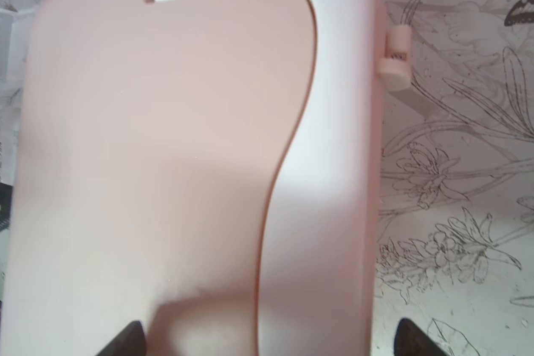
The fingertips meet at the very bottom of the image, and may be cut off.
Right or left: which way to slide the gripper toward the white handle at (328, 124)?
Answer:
Right.
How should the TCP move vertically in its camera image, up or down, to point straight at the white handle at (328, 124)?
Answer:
Up.
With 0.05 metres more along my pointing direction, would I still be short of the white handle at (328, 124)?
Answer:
No.
